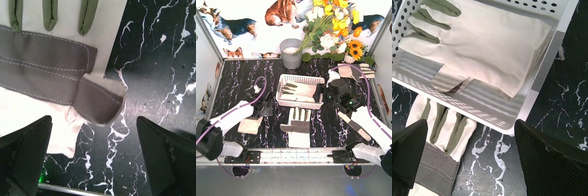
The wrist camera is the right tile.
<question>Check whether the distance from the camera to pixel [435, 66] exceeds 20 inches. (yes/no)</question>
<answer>no</answer>
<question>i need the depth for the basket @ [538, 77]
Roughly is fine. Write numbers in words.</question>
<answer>nine inches</answer>
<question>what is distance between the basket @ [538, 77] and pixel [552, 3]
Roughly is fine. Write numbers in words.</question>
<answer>five inches</answer>
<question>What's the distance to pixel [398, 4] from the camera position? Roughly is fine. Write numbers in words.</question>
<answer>fifteen inches</answer>
